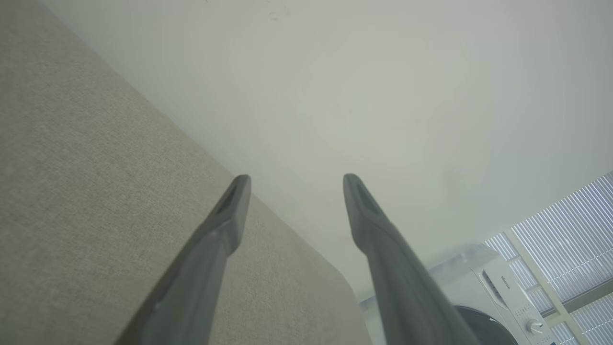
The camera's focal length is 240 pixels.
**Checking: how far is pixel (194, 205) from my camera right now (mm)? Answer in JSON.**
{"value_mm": 312}

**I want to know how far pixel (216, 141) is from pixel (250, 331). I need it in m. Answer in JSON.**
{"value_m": 0.475}

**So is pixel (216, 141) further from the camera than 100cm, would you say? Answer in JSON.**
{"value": false}

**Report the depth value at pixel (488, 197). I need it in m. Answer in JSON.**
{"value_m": 0.946}

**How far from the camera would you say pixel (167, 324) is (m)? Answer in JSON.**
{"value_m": 0.052}

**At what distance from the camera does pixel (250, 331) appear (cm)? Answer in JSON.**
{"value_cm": 26.7}

